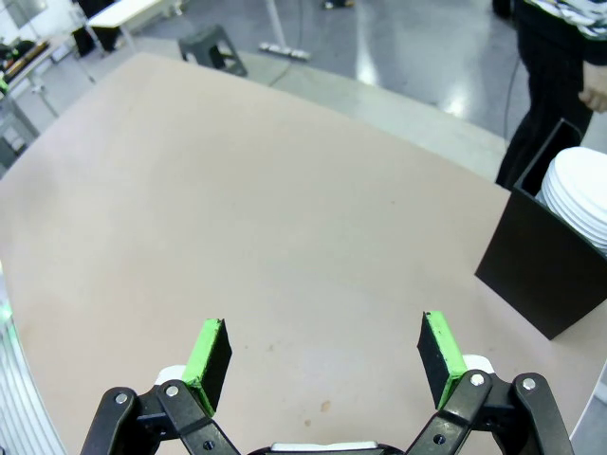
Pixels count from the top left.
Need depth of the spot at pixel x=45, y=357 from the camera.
36.7 centimetres

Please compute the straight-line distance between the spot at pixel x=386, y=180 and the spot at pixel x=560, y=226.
23.5 centimetres

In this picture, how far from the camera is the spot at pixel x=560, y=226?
18.4 centimetres

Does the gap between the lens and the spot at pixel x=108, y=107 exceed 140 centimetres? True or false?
false

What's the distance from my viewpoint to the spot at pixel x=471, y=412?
7.3 centimetres

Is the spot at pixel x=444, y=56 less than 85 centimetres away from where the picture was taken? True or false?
false

